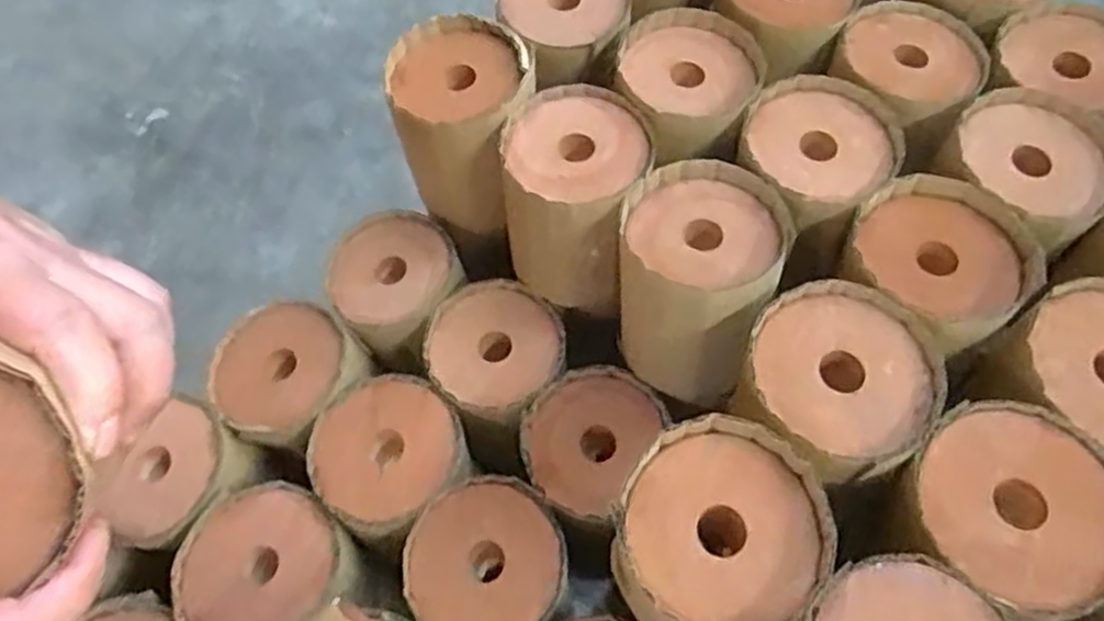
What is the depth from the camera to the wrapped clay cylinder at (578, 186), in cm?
48.1
